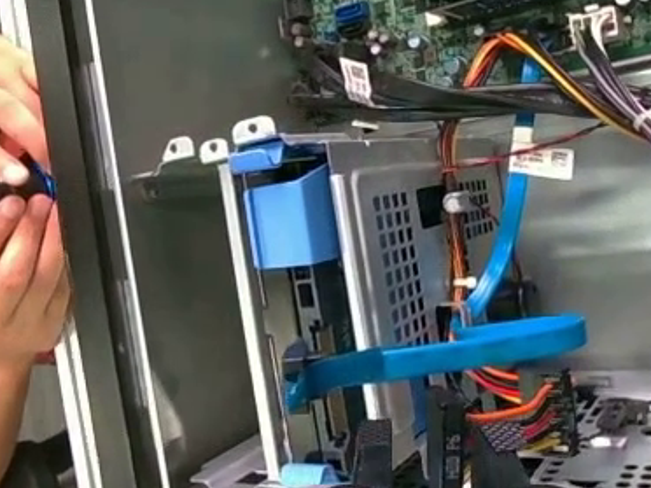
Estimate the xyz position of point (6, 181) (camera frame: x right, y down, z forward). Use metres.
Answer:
(-0.208, -0.042, 0.471)

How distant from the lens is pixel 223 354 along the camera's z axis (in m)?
0.301

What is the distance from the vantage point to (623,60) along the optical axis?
0.281 metres

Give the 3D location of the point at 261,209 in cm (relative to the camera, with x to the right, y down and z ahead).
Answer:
(-2.0, -1.1, 22.3)

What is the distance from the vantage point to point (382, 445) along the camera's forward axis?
0.487ft

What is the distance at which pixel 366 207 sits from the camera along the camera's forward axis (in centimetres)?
23.0

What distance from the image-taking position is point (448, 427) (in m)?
0.167

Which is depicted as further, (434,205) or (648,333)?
(648,333)

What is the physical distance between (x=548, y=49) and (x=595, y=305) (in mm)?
124

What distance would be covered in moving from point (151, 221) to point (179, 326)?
0.138 feet

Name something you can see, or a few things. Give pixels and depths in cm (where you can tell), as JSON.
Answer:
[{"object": "small white tags", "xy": [539, 161], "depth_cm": 26.5}, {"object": "blue cable", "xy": [431, 364]}]

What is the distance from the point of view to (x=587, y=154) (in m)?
0.313

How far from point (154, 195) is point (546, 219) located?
18.2 cm

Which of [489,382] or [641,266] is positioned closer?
[489,382]

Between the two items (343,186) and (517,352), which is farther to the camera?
(343,186)

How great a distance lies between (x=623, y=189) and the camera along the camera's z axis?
1.006 ft

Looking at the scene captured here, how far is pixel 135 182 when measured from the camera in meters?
0.255

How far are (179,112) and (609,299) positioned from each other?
0.210m
